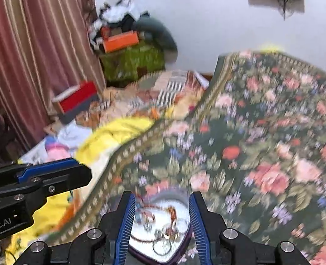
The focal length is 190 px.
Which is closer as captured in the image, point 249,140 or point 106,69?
point 249,140

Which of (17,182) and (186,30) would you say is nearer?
(17,182)

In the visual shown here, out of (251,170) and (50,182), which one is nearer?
(50,182)

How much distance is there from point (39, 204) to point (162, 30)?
1.66m

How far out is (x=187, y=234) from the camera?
0.20 m

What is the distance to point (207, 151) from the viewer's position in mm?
326

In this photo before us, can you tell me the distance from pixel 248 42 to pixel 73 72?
1.51 meters

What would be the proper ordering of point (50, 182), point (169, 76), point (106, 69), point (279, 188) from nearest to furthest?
point (50, 182) < point (279, 188) < point (169, 76) < point (106, 69)

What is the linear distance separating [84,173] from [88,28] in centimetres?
199.3

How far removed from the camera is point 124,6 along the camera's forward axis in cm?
138.2

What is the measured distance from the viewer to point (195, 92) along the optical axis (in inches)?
39.72

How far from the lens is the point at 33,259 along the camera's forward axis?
5.0 cm

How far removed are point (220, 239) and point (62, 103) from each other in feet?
3.86

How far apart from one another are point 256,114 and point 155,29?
1277mm

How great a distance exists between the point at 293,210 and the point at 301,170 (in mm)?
79

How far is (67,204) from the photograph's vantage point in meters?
0.39

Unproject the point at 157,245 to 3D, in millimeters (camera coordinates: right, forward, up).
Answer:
(-5, 190, -127)

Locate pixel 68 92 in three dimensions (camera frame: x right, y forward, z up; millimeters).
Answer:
(-584, 1087, 263)

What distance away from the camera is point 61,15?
4.474 ft

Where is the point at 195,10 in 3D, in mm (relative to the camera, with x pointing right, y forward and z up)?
(274, 1344, 1012)

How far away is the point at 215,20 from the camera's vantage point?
1.31 m

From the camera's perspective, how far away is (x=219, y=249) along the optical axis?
6.5cm

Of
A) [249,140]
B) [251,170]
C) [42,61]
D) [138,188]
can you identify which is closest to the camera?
[251,170]
